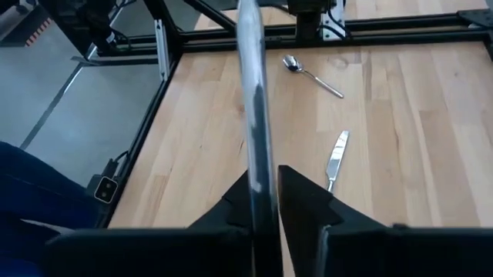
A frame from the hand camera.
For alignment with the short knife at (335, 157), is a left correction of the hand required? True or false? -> false
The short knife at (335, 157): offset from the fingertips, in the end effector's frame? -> 0.154 metres right, 0.139 metres down, 0.319 metres forward
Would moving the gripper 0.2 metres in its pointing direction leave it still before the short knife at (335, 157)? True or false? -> true
